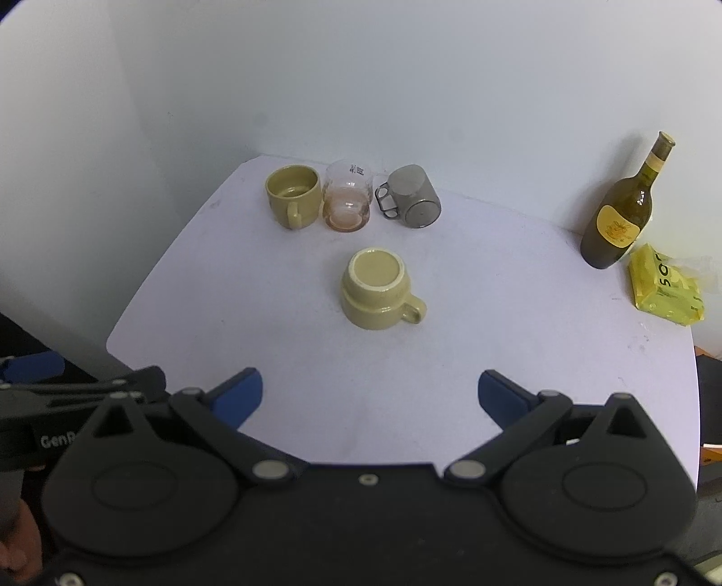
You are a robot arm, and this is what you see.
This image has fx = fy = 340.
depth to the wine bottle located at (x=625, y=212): 38.9 centimeters
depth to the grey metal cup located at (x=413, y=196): 49.8 centimeters
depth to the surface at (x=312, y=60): 45.5 centimeters
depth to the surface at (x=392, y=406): 36.9 centimeters
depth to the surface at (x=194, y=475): 5.0 centimeters
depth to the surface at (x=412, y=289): 45.9 centimeters
